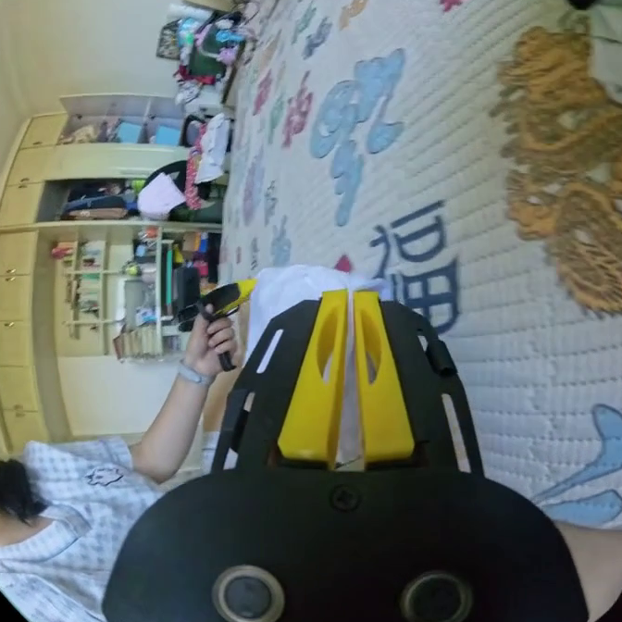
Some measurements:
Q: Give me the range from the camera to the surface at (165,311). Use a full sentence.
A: Measured from the camera, the surface at (165,311) is 2.58 metres away.
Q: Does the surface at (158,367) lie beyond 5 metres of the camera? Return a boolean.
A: False
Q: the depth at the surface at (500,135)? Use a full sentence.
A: The surface at (500,135) sits 0.11 metres from the camera.
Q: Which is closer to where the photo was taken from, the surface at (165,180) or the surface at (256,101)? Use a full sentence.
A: Comparing the surface at (165,180) with the surface at (256,101), the nearer to the camera is the surface at (256,101).
